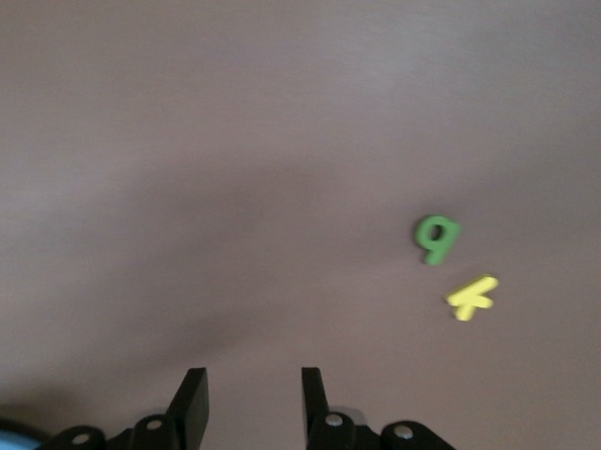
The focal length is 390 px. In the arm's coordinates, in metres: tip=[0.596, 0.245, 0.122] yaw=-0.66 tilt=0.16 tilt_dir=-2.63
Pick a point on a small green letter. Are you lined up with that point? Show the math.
Small green letter: at (435, 235)
Going straight down, the gripper lands at: (273, 281)
Gap right in the picture ≈ 0.113 m
Gap up in the picture ≈ 0.036 m
Picture right, in the arm's axes = (cos(yaw), sin(yaw)) = (cos(-0.66), sin(-0.66)) = (0.790, -0.613)
Picture up, in the arm's axes = (-sin(yaw), cos(yaw)) = (0.613, 0.790)
Move = gap right · picture right + gap up · picture up = 0.113 · (0.790, -0.613) + 0.036 · (0.613, 0.790) = (0.111, -0.041) m
Target = tip + move = (0.596, 0.245) + (0.111, -0.041) = (0.707, 0.204) m
Distance to move = √(0.111² + (-0.041)²) = 0.118 m
Lined up (within 0.02 m)? 0.118 ≥ 0.02, so no
